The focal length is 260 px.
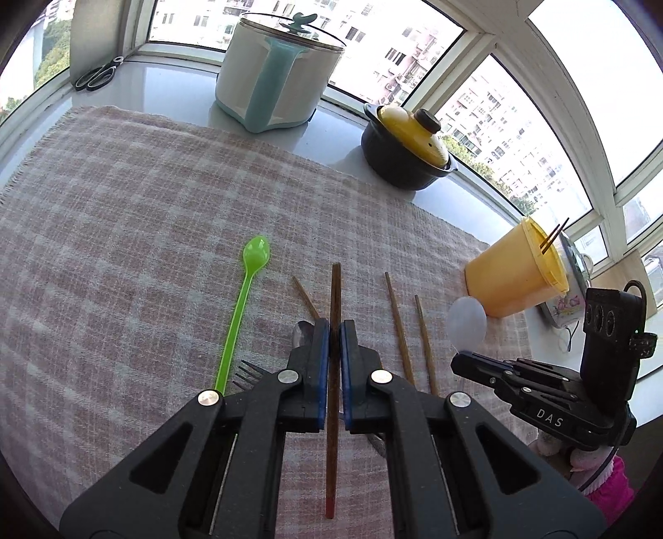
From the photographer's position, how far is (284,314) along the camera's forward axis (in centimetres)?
21.9

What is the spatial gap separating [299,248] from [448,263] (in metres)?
0.241

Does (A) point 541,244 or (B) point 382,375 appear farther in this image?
(A) point 541,244

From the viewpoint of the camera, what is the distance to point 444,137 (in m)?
0.544

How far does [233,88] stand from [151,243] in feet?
0.773

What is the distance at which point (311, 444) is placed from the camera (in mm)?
172

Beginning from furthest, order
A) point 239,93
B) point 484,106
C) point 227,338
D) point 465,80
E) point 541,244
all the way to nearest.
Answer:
1. point 484,106
2. point 465,80
3. point 541,244
4. point 239,93
5. point 227,338

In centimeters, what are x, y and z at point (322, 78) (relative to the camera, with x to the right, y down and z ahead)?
(-1.4, -25.7, 29.1)

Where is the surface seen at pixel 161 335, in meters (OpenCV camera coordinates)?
(-0.133, 0.057, 0.161)

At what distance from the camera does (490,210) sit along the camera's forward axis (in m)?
0.614

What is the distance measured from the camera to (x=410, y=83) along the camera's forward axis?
434mm

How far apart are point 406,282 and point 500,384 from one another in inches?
7.24

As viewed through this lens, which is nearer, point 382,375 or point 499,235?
point 382,375

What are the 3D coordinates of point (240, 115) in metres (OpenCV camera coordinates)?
(-0.126, -0.200, 0.294)

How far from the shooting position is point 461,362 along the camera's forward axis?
6.76 inches

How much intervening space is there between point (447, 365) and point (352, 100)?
0.526 metres

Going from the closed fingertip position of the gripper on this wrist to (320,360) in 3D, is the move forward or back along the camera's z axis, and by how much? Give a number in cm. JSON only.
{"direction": "back", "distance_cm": 4.5}

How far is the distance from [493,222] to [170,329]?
711mm

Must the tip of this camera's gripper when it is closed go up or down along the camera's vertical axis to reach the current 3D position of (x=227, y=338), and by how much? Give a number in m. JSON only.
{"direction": "down", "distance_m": 0.026}

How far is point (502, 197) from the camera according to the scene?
688mm

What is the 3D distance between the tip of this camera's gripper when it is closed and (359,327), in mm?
124

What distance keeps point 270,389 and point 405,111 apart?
0.428 metres

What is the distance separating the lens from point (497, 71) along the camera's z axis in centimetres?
35.4

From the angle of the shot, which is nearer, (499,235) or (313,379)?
(313,379)

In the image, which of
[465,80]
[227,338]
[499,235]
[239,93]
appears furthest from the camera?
[499,235]

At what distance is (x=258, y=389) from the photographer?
0.070 m

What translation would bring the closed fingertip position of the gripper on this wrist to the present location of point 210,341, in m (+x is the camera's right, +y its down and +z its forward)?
(-0.096, 0.029, 0.048)
